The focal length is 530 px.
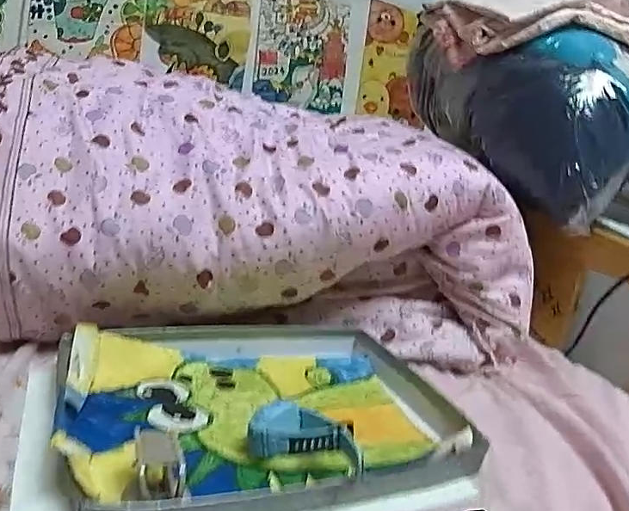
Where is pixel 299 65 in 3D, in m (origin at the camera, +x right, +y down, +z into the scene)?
(-0.024, -0.496, 1.320)

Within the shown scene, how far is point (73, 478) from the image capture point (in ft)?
0.941

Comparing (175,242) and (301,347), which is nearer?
(175,242)

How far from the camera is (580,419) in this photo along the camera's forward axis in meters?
0.529

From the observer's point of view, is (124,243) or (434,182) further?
(434,182)

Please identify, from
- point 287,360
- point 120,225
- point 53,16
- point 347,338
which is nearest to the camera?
point 120,225

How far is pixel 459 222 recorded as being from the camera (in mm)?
622

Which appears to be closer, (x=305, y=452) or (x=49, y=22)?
(x=305, y=452)

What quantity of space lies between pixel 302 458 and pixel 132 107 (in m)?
0.421

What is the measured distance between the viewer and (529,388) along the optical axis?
595mm

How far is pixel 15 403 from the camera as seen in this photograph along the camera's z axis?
1.326 feet

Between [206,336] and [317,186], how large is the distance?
0.198 metres

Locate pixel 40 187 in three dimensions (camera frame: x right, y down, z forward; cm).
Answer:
(-26.6, -7.8, 47.4)

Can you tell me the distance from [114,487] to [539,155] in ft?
2.139

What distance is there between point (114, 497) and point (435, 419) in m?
0.322

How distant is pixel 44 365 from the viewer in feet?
1.566

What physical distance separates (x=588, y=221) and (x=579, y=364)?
198mm

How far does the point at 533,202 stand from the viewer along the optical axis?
28.17 inches

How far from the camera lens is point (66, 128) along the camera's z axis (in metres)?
0.517

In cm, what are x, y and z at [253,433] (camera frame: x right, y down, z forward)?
(-4.6, 13.7, 39.1)

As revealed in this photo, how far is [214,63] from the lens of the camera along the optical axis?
1211mm

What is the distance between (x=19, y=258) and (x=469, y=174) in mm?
496

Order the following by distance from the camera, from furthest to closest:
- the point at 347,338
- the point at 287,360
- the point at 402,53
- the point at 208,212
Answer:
the point at 402,53 > the point at 347,338 > the point at 287,360 > the point at 208,212
